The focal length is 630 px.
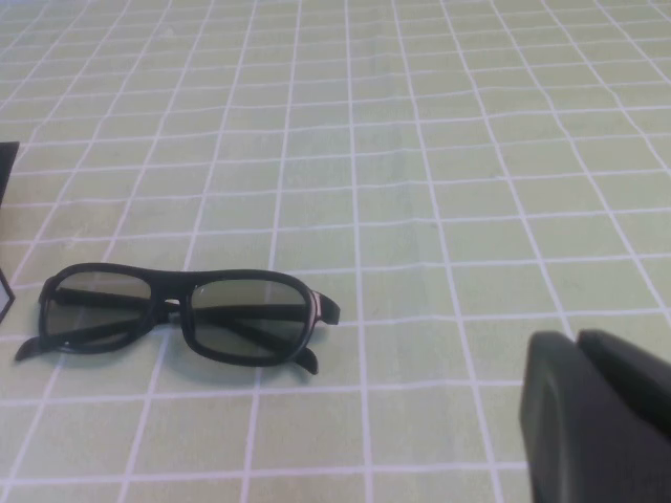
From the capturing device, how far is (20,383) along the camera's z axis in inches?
12.16

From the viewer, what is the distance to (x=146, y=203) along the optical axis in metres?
0.417

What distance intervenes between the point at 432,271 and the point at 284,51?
32.5cm

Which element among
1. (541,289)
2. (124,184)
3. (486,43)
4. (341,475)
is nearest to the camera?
(341,475)

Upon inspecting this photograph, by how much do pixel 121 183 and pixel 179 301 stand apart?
0.522ft

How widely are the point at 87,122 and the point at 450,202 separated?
300 mm

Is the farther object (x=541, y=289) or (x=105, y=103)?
(x=105, y=103)

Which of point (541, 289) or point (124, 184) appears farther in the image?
point (124, 184)

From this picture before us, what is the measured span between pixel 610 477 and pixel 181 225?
34.8cm

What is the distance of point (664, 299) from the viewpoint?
32.0cm

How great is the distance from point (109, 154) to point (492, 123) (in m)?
0.280

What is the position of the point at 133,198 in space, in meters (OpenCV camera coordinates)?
(-0.132, -0.044, 0.422)

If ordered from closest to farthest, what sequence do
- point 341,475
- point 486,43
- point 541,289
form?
1. point 341,475
2. point 541,289
3. point 486,43

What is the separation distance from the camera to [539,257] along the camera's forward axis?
0.351m

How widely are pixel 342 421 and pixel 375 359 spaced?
0.124 ft

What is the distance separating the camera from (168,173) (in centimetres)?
44.2

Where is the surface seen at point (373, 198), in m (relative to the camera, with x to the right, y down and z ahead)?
(0.026, -0.042, 0.404)

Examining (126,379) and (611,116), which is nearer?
(126,379)

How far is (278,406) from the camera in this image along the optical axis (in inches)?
11.34

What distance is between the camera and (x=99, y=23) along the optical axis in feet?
2.205

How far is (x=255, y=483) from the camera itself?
10.25 inches

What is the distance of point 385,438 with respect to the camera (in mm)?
271

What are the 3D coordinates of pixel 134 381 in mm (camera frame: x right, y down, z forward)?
(-95, 56, 306)
